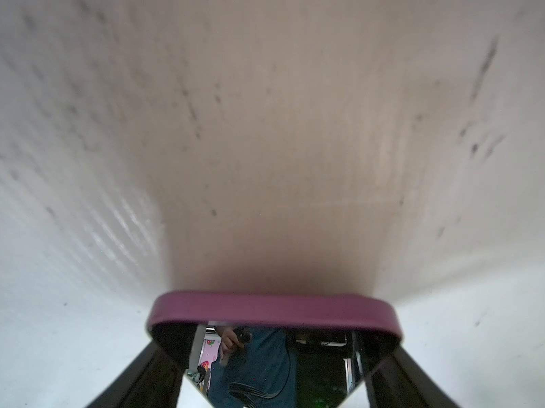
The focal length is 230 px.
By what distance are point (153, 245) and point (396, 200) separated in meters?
0.072

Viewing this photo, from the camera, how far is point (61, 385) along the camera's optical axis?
12.9 cm

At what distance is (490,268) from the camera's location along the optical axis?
8.1 cm

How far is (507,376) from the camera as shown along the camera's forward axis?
5.73 inches

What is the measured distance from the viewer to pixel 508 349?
12.0 cm

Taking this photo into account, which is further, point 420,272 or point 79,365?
point 79,365

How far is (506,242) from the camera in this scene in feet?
0.239

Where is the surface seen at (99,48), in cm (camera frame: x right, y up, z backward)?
(-3.2, 2.7, -4.1)

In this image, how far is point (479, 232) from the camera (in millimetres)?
70

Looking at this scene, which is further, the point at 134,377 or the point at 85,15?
the point at 134,377

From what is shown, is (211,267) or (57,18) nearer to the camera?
(57,18)

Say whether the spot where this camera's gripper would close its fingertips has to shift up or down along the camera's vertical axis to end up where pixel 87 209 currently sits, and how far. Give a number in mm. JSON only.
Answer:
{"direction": "up", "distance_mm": 46}

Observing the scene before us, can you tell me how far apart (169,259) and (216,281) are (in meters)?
0.018

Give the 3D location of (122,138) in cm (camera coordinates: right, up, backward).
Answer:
(-3.3, 1.4, -5.0)

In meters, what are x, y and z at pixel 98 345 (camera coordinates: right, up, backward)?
(-0.078, -0.059, -0.105)

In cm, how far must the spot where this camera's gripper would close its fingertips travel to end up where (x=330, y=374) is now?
3.0

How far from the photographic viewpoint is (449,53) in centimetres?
4.3

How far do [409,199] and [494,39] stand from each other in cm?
3.5

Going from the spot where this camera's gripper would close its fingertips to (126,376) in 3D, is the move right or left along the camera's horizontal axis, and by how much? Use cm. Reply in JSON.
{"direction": "left", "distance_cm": 3.8}

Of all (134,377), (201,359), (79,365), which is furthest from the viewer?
(79,365)

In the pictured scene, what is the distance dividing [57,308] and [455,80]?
139mm

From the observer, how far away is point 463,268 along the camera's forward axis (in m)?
0.081

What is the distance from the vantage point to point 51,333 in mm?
97

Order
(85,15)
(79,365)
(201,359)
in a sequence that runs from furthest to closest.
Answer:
(79,365)
(201,359)
(85,15)

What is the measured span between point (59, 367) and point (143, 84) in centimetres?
14.4

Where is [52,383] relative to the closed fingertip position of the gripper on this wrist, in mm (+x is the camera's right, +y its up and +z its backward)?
(-119, -43, -32)

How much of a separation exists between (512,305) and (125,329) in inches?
6.40
